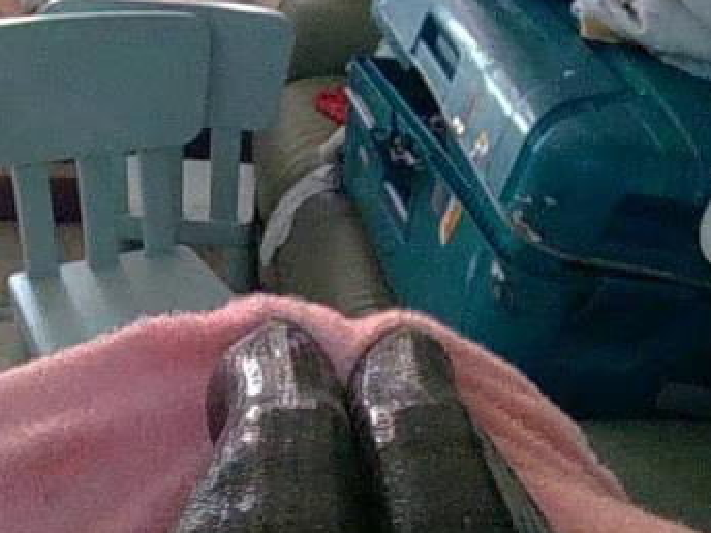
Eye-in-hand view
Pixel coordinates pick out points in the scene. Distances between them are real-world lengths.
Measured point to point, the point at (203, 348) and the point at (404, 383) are 37 mm apart.
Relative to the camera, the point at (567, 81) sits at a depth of 648 mm.
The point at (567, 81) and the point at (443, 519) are 623 mm apart.
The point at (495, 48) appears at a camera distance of 731 mm.
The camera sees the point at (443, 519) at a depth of 64 mm.
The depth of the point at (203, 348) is 112 mm.
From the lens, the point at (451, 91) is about 774 mm away.
